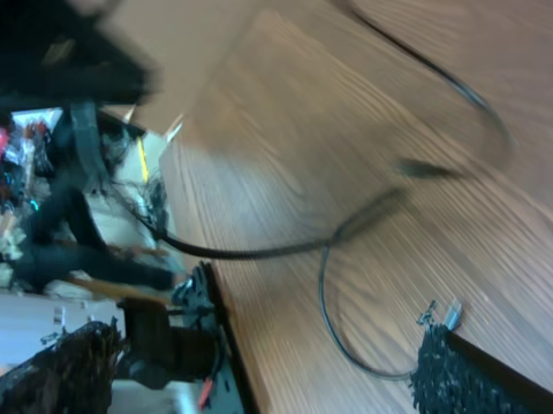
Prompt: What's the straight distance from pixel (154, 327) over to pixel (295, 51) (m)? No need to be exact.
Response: Around 0.48 m

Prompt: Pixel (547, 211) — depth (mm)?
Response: Around 299 mm

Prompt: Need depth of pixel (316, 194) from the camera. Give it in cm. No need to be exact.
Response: Around 49 cm

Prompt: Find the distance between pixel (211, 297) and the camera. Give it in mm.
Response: Around 550 mm

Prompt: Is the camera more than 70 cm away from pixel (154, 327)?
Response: No

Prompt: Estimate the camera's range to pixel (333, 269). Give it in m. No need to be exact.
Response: Around 0.43 m

